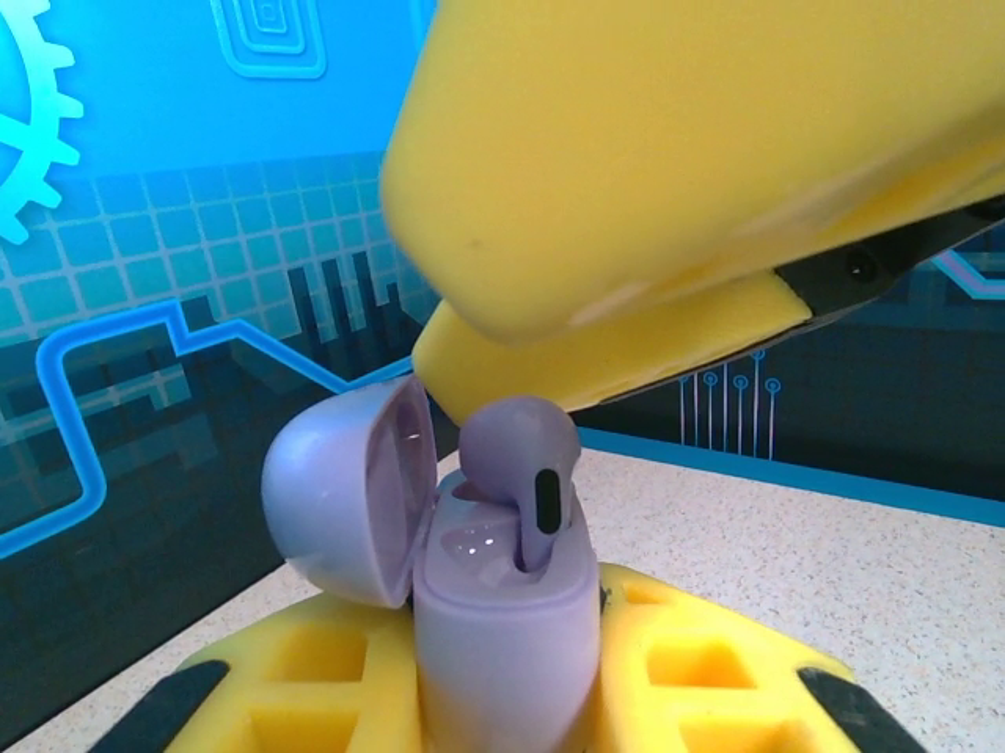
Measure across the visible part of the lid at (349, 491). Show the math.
Real span ≈ 2.3 cm
Opposite edges: (349, 392), (349, 598)
Span in pixels = 598 - 392 = 206 px
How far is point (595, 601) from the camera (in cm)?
6.0
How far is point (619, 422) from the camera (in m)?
0.857
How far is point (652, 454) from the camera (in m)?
0.793
